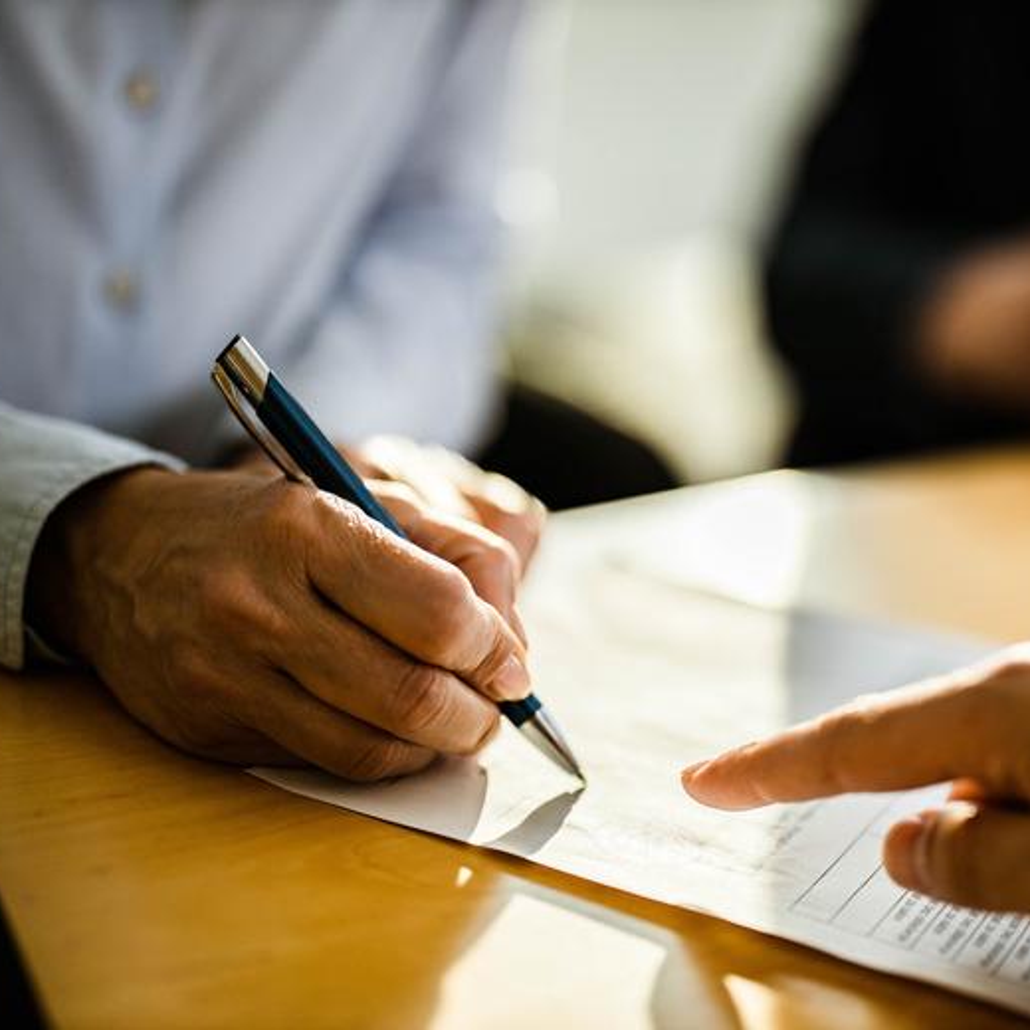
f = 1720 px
If you measured the pen clip at <256, 426> with a tape, what would you get along its longest side? Answer in a sentence. -> I'd say 3.5 centimeters.
How much is the width of the pen clip at <256, 426>? Tell me briefly. -> 0.4 centimeters wide.
What is the true 3D distance from the pen clip at <256, 426> to the pen at <339, 480>? Tell me briefly. -> ~2.3 centimeters
